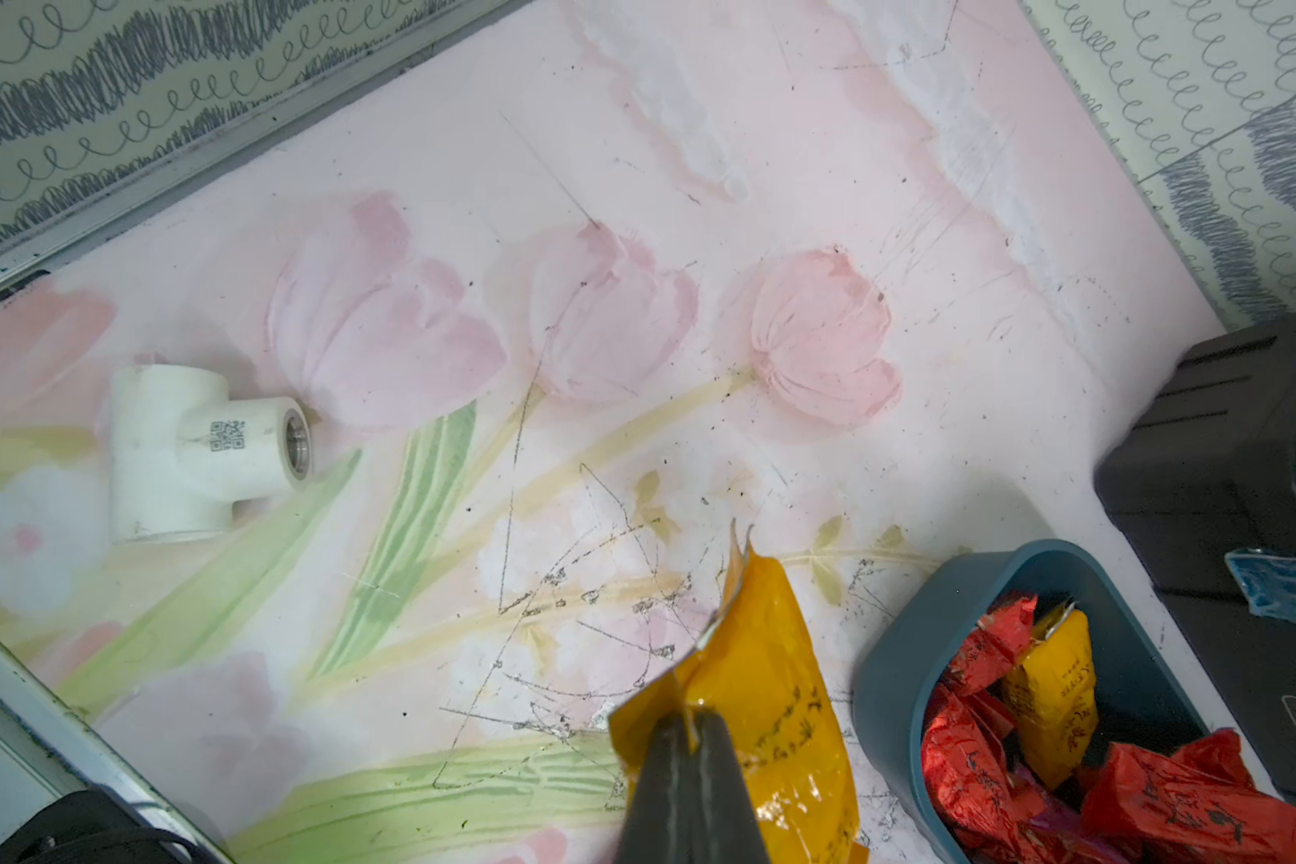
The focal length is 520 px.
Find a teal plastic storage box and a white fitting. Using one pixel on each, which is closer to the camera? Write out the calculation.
Teal plastic storage box: pixel (1147, 713), depth ≈ 31.6 cm
White fitting: pixel (203, 449), depth ≈ 19.3 cm
Compare the depths: 19.3 < 31.6
Closer: white fitting
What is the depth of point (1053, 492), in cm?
37.4
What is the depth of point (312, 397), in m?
0.239
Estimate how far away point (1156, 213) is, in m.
0.449
